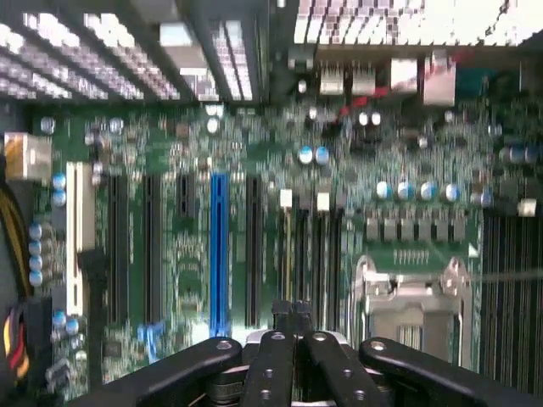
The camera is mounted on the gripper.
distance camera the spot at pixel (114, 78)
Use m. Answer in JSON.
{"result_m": 0.161}
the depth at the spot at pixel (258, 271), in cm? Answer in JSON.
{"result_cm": 20.1}
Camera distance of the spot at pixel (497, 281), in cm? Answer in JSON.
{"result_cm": 20.2}
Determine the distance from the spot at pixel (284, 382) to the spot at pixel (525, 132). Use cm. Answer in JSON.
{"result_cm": 21.6}
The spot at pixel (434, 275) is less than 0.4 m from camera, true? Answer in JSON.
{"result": true}
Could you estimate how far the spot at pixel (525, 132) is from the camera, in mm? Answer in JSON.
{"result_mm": 203}
